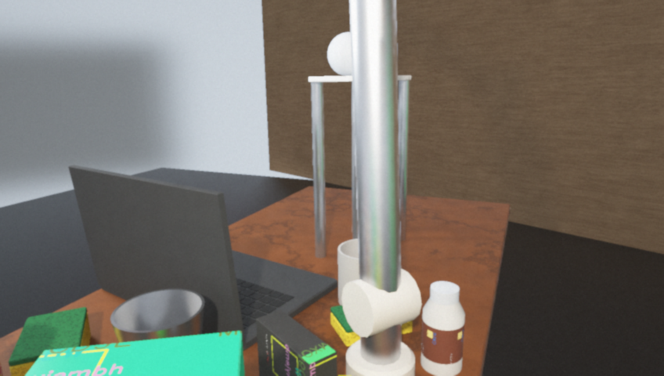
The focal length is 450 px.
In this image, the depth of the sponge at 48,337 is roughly forty-nine centimetres.
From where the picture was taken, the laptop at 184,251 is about fifty-three centimetres away.
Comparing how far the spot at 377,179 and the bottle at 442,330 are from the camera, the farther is the bottle at 442,330.
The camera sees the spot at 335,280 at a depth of sixty-nine centimetres.
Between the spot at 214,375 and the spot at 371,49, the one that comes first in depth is the spot at 214,375.
